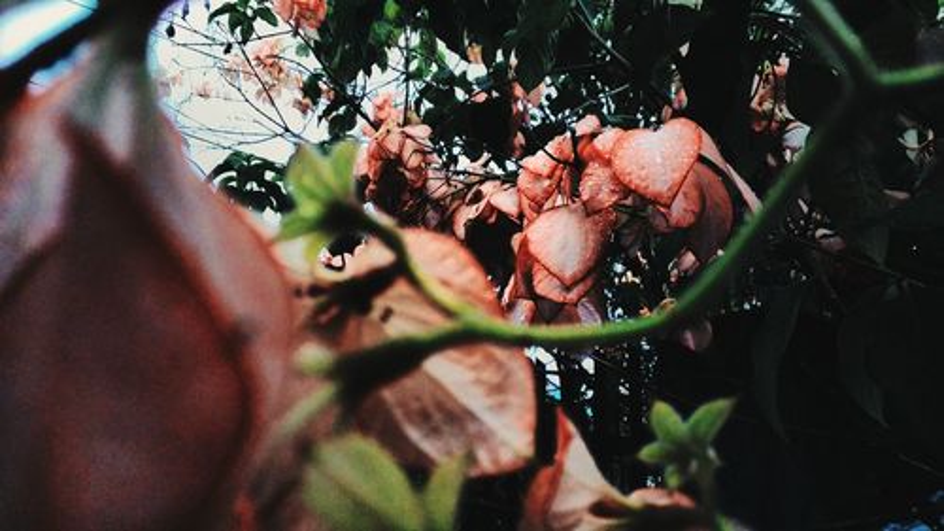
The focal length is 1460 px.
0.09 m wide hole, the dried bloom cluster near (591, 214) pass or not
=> Nope
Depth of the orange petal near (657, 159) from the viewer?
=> 0.932 m
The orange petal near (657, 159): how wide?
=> 0.058 m
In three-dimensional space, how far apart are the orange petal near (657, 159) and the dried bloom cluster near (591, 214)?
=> 0.093 m
